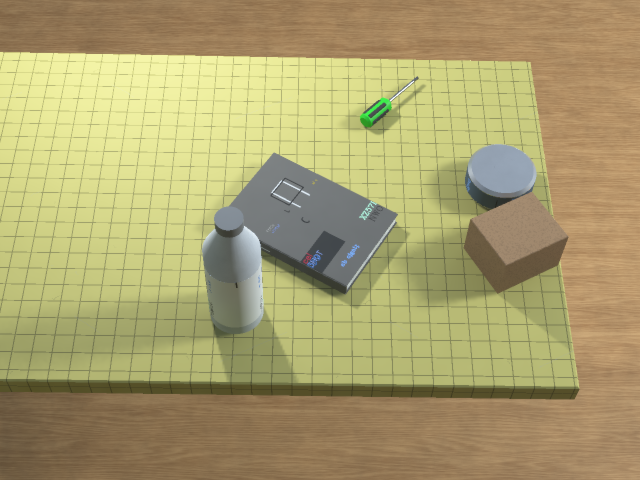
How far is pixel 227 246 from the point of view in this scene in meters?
1.084

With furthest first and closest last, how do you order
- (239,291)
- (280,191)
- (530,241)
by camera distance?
1. (280,191)
2. (530,241)
3. (239,291)

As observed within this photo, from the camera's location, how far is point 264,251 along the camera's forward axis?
1268mm

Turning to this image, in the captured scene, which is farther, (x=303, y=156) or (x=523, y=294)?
(x=303, y=156)

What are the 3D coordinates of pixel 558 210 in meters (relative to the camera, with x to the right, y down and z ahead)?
(0.483, -0.060, 2.139)

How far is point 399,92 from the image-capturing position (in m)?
1.403

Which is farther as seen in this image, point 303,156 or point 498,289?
point 303,156

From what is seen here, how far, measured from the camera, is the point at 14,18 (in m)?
2.421

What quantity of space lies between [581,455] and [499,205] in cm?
72.1

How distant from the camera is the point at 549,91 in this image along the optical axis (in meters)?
2.325

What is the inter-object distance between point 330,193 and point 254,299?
203 mm

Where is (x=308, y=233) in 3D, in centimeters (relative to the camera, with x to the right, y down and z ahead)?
(-1.4, -0.8, 126.3)

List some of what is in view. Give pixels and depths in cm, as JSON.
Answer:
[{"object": "screwdriver", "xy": [380, 108], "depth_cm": 137.6}, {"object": "book", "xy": [313, 222], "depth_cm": 127.3}]

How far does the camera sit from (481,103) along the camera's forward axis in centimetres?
141.3

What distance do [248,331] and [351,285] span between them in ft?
0.441

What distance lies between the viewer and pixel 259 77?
1431 millimetres

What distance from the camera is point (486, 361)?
119.0 centimetres

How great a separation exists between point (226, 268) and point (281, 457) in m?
0.805
